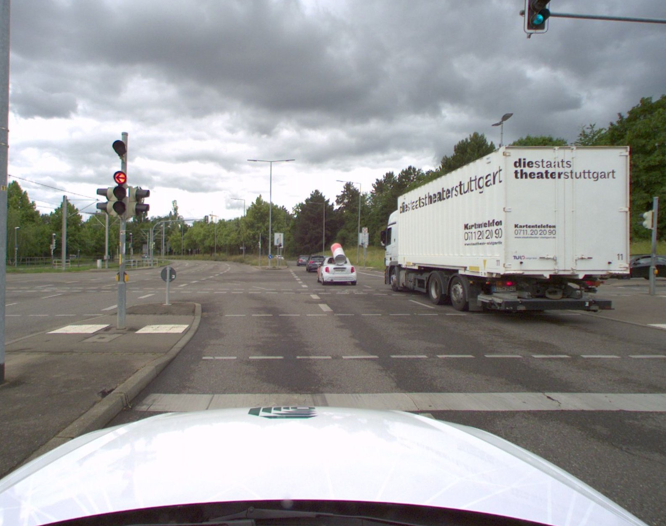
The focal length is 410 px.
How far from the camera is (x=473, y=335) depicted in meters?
7.97

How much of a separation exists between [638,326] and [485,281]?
292 cm

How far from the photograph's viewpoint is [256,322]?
8.97m

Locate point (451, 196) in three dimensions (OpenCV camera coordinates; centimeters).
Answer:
(305, -177, 1142)

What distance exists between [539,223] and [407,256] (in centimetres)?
666

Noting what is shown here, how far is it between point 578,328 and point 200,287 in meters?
14.4

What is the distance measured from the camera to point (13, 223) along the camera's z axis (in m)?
45.5

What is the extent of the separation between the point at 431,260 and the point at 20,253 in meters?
54.8

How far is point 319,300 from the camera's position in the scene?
13.1m

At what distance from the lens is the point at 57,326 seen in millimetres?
7922

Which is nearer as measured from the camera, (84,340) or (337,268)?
(84,340)

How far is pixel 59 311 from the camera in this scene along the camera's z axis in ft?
33.3

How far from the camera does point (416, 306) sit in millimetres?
12133

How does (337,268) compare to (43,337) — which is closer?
(43,337)

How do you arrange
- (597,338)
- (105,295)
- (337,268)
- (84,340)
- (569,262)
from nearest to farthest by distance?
(84,340) < (597,338) < (569,262) < (105,295) < (337,268)

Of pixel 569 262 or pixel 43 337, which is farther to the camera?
pixel 569 262

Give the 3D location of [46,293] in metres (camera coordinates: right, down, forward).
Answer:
(-11.66, 1.25, 15.11)

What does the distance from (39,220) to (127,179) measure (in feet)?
218

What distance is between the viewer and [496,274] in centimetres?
925

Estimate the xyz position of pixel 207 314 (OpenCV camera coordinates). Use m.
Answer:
(-3.24, 1.30, 10.04)

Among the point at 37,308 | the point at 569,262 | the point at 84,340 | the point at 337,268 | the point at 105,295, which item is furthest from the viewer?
the point at 337,268

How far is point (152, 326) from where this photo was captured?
315 inches

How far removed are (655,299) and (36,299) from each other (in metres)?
20.0
